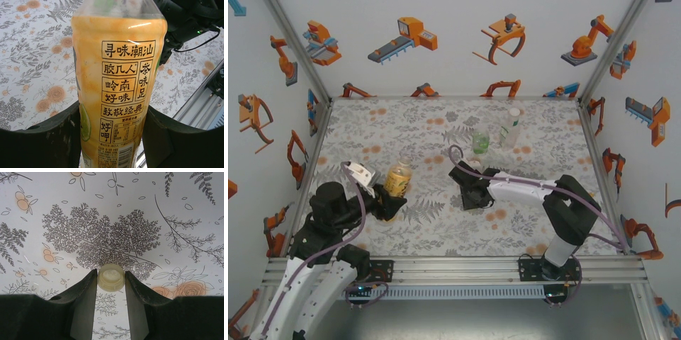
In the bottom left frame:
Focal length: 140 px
The pale cap at (111, 279): nearer than 0.7 inches to the end effector's fingertips?
=> yes
